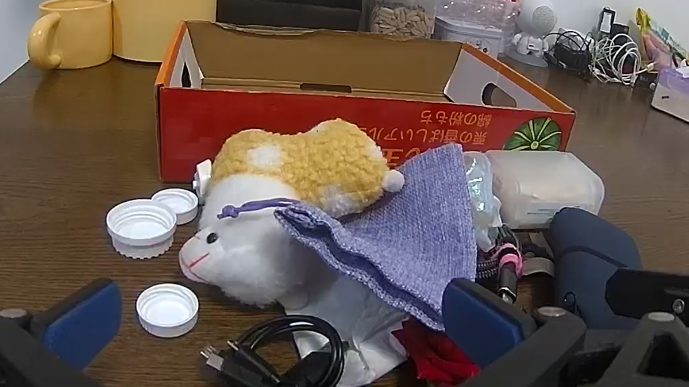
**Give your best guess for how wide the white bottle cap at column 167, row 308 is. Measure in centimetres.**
3.0

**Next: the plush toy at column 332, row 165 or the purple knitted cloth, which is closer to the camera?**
purple knitted cloth

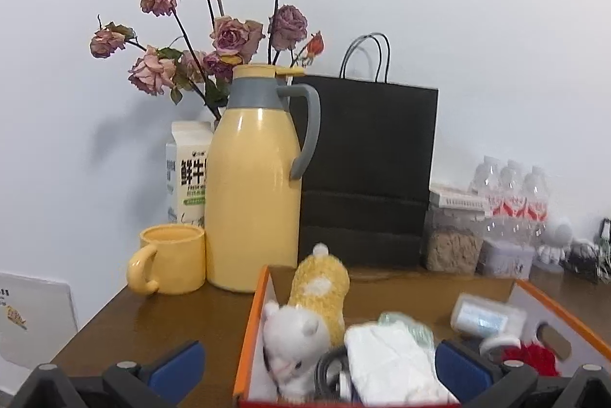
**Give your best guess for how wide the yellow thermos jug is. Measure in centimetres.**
13.0

